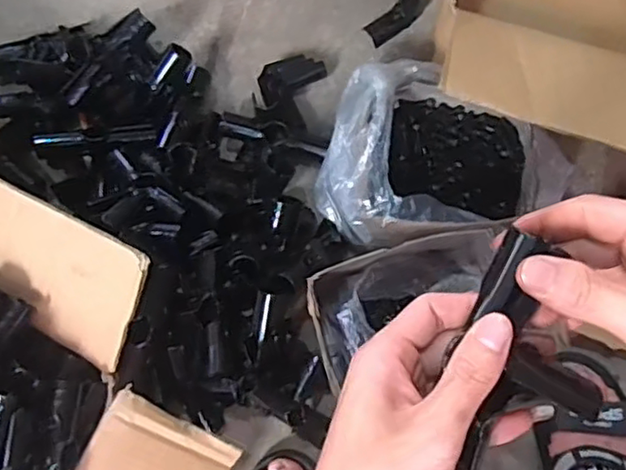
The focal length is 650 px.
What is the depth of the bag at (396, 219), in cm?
72.0
